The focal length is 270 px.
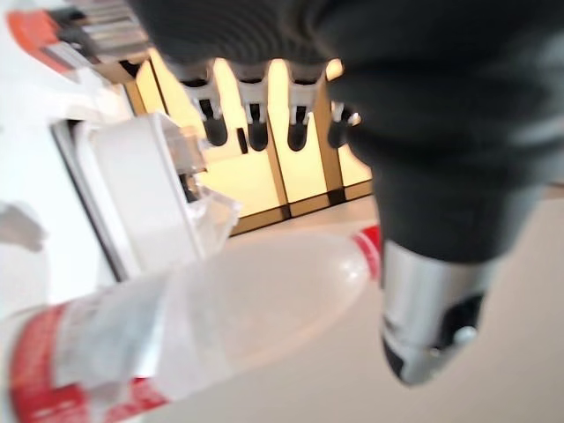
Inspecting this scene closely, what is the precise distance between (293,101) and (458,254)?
12.9 centimetres

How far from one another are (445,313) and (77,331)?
15.1cm

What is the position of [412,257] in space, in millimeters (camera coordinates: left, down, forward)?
(-32, 8, 71)

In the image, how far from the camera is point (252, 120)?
0.186 m

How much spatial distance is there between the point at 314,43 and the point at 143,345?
0.134 metres

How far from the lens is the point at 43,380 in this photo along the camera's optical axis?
116 millimetres

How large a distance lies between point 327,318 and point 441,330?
0.066 meters

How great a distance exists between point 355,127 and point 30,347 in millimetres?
163

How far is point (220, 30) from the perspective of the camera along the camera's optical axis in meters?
0.069

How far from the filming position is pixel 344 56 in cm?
5.7

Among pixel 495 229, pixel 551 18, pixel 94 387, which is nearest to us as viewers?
pixel 551 18

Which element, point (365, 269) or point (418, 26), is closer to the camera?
point (418, 26)

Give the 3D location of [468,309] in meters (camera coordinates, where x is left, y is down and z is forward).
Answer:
(-0.048, 0.022, 0.074)

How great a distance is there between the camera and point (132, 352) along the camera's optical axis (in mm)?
123

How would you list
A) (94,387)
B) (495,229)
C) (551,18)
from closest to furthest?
(551,18) < (495,229) < (94,387)

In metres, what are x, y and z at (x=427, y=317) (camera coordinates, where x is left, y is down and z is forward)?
(-0.039, 0.025, 0.078)

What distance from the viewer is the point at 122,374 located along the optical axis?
12.1cm

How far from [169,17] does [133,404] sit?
0.487 ft

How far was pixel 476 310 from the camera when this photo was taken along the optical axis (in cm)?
7.6

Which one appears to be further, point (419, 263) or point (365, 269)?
point (365, 269)

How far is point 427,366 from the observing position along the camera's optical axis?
8.8 cm

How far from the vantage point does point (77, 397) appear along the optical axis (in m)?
0.118

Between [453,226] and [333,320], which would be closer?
[453,226]
